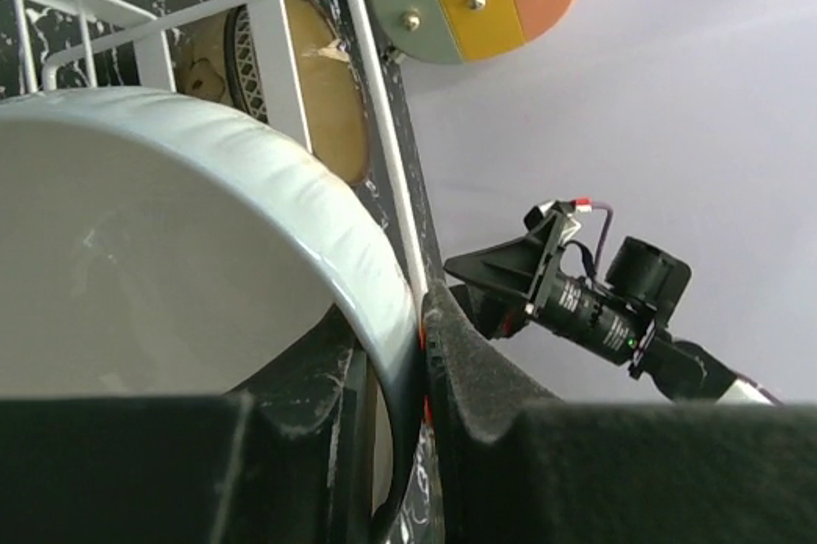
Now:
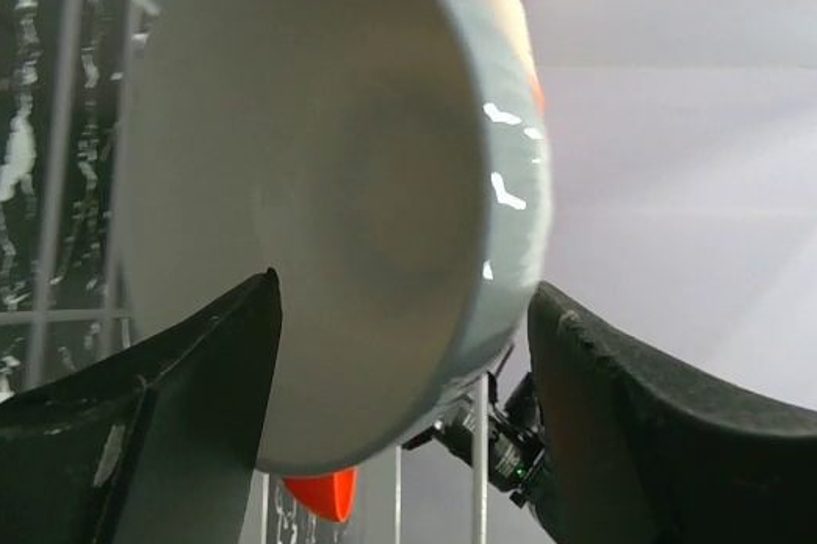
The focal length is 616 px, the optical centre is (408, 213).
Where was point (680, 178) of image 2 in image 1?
out of view
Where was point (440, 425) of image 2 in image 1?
[532, 308]
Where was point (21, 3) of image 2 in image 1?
out of view
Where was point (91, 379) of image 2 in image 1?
on the gripper
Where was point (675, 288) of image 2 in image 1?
[789, 107]
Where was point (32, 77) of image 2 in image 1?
out of view
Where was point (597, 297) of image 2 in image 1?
[696, 138]
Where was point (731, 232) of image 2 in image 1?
out of view
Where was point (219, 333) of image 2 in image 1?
on the gripper
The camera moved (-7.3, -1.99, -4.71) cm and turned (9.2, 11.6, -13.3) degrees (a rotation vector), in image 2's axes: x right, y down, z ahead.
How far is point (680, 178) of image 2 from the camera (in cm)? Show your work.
Match in image 1: out of view, so can't triangulate
Depth ≈ 95.0 cm
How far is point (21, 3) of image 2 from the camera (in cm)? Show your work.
Match in image 1: out of view, so can't triangulate
Depth ≈ 18.4 cm
